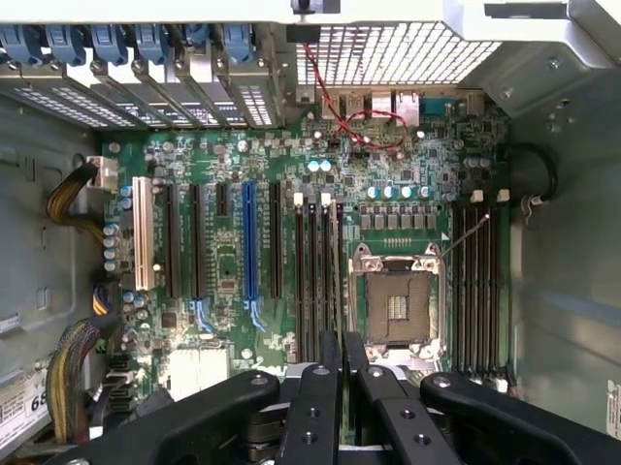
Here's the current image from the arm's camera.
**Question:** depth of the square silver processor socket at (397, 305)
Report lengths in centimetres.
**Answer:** Maybe 31 centimetres.

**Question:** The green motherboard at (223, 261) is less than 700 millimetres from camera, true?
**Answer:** yes

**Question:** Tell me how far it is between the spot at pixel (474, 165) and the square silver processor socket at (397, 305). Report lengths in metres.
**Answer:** I'd say 0.13 metres.

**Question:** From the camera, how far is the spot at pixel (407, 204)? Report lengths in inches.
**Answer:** I'd say 12 inches.

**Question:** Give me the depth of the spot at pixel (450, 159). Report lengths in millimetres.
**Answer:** Looks like 305 millimetres.

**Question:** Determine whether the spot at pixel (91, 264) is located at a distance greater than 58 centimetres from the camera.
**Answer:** no

